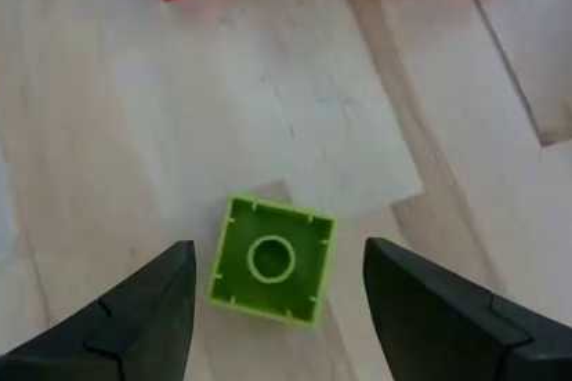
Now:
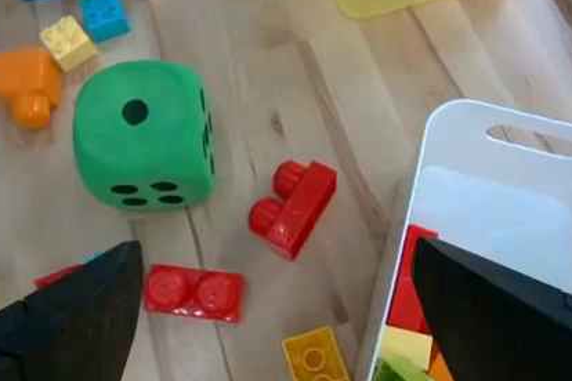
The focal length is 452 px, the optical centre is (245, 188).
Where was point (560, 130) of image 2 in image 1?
out of view
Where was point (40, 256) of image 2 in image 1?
out of view
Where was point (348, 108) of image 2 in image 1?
out of view
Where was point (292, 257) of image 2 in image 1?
out of view
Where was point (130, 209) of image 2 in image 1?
out of view
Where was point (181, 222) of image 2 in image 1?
out of view
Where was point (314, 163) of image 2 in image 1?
out of view
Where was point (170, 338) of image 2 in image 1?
[387, 8]
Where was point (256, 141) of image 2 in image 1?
out of view
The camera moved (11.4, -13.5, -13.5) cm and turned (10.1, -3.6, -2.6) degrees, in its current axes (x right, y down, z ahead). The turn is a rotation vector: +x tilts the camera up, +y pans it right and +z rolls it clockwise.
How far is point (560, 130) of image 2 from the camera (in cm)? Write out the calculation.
Same point in image 1: out of view, so can't triangulate
Estimated depth ≈ 25.4 cm
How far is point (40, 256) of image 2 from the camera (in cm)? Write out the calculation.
Same point in image 1: out of view, so can't triangulate
Estimated depth ≈ 32.6 cm
